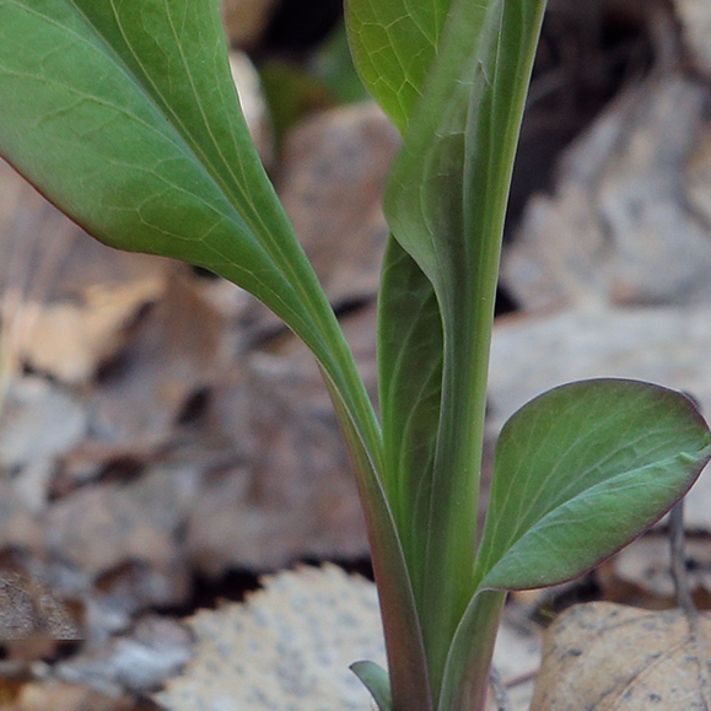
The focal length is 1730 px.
teleop here, will the small green leaf at (586, 477) fit between the pads at 32mm open?
Answer:
yes
Please determine how far apart the green leaf at (92, 21) and the small green leaf at (586, 477) are. (in millimeters)
Answer:
67
